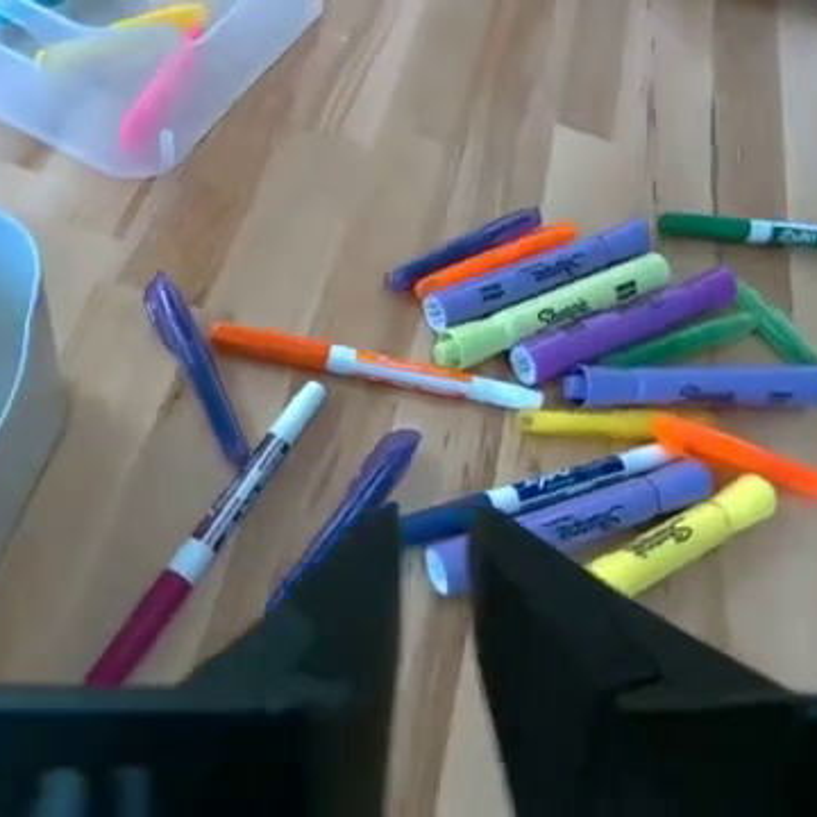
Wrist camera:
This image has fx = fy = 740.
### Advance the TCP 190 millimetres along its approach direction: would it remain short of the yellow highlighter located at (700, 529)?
no

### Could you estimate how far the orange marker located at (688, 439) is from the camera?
about 295 millimetres

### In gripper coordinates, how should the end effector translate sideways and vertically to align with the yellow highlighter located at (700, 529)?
right: 110 millimetres; down: 79 millimetres

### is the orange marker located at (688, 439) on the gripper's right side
yes

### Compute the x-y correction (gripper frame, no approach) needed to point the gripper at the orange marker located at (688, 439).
right: 113 millimetres; down: 54 millimetres

